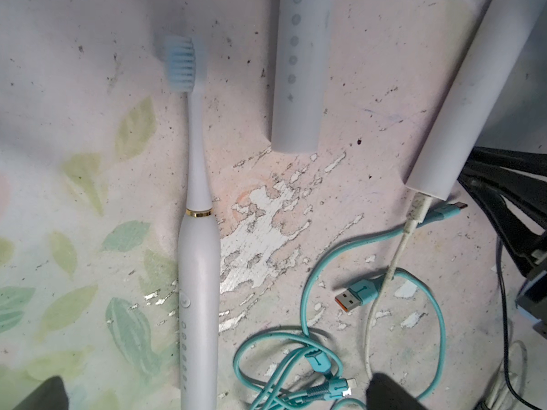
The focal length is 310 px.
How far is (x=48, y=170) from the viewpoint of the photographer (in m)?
0.128

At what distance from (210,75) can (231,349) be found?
0.169 meters

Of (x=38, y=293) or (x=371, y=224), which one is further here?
(x=371, y=224)

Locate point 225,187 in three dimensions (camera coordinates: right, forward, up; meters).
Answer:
(-0.028, 0.172, 0.009)

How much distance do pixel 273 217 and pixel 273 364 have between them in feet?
0.380

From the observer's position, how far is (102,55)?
0.124 metres

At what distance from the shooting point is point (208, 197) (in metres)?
0.154

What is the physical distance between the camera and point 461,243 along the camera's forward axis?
28.1 centimetres

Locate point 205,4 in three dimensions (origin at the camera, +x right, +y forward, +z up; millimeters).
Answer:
(-32, 138, 86)

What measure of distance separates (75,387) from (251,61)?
0.206m

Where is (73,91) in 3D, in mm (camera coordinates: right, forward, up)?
(-89, 123, 48)

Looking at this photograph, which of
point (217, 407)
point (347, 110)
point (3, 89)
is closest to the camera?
point (3, 89)

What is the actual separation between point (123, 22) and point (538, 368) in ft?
1.795

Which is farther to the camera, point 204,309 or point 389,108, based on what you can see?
point 389,108

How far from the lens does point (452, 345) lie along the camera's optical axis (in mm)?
332

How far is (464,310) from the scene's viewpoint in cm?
31.8

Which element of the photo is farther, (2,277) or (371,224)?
(371,224)

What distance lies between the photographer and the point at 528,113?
0.847 feet

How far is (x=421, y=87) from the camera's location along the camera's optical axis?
0.209 m

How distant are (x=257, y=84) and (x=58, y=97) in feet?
0.314

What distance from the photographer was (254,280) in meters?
0.203

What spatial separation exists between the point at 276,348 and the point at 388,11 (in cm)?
21.4

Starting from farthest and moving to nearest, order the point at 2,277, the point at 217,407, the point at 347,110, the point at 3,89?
the point at 217,407 > the point at 347,110 > the point at 2,277 > the point at 3,89
